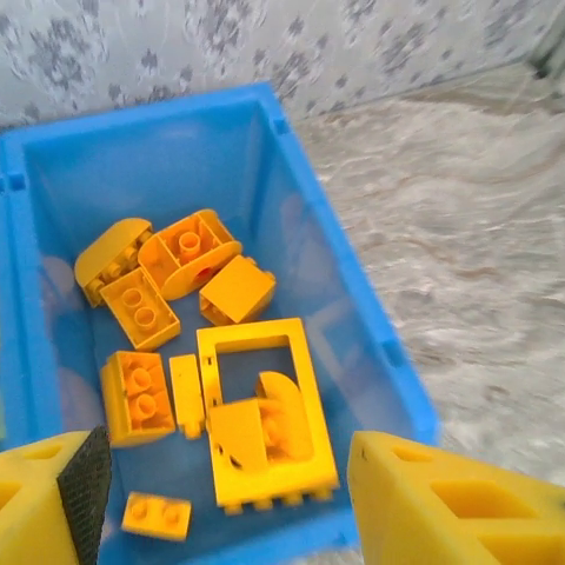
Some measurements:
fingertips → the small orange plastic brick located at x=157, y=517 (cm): 15.5
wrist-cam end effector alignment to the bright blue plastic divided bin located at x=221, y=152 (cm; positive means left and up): [0.2, 2.1]
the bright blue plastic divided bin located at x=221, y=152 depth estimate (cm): 28.8
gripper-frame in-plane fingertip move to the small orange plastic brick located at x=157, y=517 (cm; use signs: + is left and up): [3.2, -12.7]
